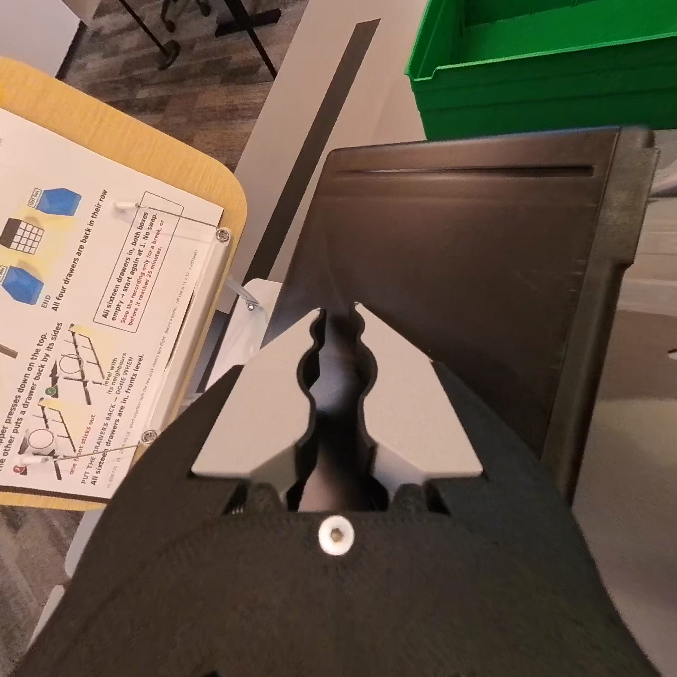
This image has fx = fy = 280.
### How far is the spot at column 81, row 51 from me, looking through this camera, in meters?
~3.022 m

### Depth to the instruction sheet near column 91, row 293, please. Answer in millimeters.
~244 mm

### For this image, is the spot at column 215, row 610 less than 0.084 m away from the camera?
yes

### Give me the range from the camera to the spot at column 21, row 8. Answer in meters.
~2.669 m

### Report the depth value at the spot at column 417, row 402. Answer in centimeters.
~8.0 cm

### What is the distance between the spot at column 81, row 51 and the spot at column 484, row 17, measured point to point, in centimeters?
~471.8 cm

